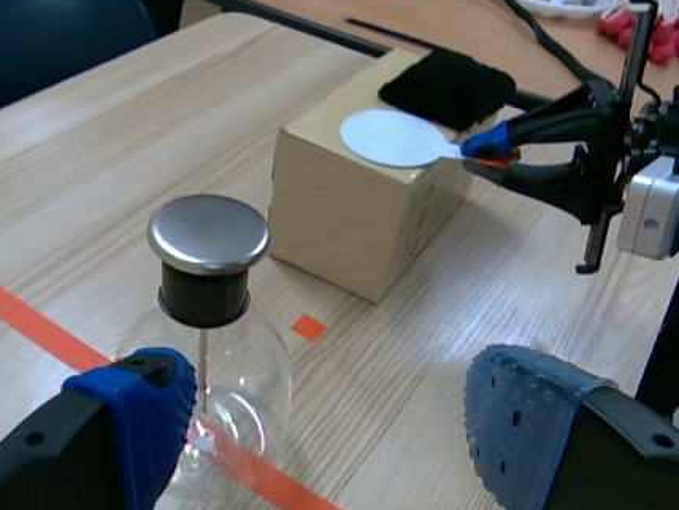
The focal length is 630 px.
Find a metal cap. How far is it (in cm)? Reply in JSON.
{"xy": [203, 234], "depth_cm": 24.9}
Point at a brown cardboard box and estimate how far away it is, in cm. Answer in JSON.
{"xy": [351, 221], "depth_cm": 41.9}
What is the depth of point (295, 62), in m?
0.707
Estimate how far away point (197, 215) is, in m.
0.257
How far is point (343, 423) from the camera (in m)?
0.383
